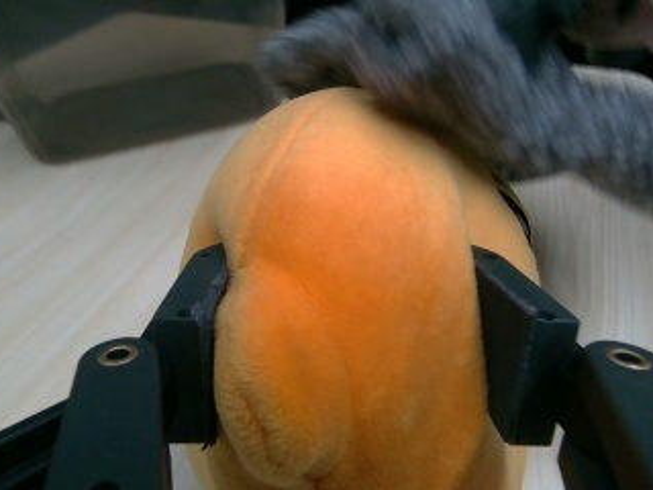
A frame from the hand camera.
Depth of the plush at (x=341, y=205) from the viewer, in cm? Roughly 8.1cm
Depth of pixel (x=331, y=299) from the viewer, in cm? Roughly 7.8cm
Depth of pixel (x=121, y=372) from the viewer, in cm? Roughly 6.1cm
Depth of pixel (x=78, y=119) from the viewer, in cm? Roughly 29.6cm
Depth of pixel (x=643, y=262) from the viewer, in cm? Roughly 24.8cm
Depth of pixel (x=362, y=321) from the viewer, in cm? Roughly 7.8cm
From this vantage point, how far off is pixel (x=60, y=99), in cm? Roughly 28.2cm
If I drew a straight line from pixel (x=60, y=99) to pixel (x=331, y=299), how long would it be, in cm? Roughly 28.9cm
